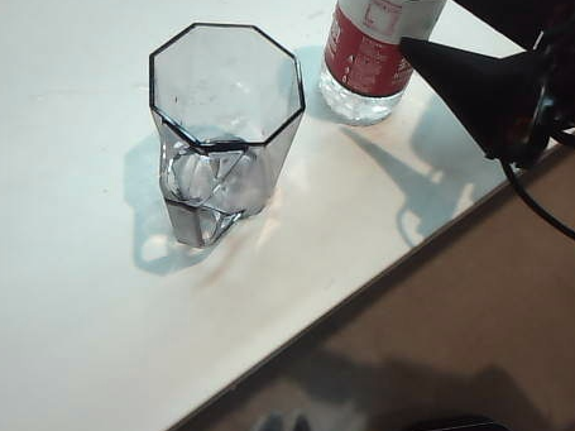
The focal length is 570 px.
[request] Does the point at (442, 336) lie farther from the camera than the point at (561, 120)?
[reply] yes
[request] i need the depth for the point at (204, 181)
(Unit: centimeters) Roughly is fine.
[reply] 30 cm
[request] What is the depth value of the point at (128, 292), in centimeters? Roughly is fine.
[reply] 35 cm
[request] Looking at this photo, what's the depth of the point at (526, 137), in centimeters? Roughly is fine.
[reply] 31 cm
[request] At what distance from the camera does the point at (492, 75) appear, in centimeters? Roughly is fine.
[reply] 31 cm
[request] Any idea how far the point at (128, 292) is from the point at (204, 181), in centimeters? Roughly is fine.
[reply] 10 cm
